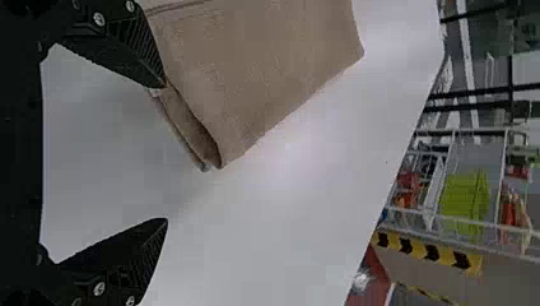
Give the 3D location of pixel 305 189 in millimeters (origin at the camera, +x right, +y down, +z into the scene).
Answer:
(50, 60, 447)

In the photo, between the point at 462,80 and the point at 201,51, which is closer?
the point at 201,51

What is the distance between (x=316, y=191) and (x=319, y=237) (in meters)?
0.08

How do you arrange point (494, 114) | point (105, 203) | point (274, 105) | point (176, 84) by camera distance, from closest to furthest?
point (105, 203)
point (176, 84)
point (274, 105)
point (494, 114)

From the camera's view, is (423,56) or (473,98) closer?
(423,56)

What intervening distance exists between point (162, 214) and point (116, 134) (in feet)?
0.30

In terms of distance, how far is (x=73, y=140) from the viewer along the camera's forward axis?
22.6 cm

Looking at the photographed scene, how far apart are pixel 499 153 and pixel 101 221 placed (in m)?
2.40

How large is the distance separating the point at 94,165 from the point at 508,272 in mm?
2372

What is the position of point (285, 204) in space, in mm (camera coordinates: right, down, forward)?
(17, 79, 413)

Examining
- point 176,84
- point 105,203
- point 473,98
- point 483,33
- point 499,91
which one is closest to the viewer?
point 105,203

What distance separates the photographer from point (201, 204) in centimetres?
31.3

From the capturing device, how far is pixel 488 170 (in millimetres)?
2015

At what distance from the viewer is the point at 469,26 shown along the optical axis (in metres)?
4.99

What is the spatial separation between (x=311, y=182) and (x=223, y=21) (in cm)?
27.3

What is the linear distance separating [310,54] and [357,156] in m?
0.24

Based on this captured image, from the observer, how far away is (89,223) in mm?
235

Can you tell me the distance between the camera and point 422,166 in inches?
101.35

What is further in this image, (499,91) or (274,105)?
(499,91)

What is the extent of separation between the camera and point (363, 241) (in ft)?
1.96

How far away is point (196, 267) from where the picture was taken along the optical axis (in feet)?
1.01

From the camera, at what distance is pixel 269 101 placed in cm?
37.3

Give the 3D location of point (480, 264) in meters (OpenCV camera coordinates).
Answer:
(1.414, 0.771, 1.875)
